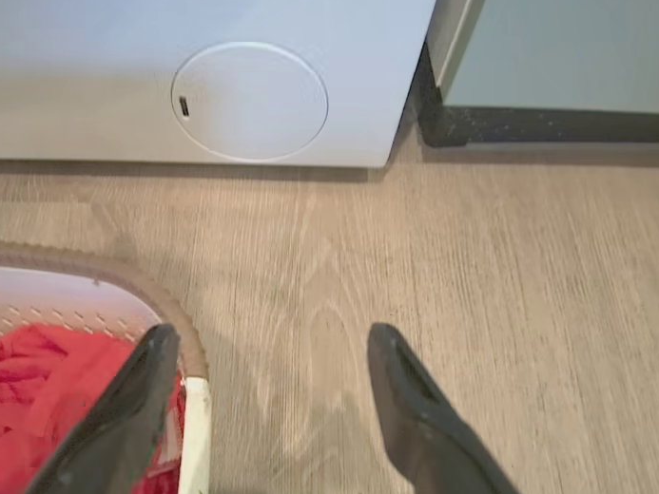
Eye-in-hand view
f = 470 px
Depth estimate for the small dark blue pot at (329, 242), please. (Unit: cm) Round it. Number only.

can't see any small dark blue pot

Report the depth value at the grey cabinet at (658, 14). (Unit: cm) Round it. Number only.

30

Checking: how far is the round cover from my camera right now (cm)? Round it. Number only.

32

